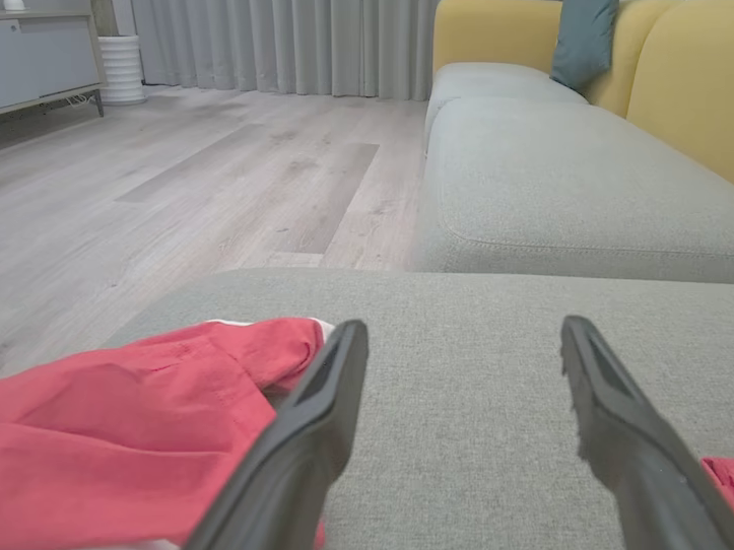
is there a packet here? no
distance camera point (639, 18) ~1.45 meters
Quick one: depth of the wood floor near (66, 207)? ~1.67 meters
At what distance from the camera does point (577, 61) appear? ~1.72 meters
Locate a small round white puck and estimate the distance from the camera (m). not in this picture
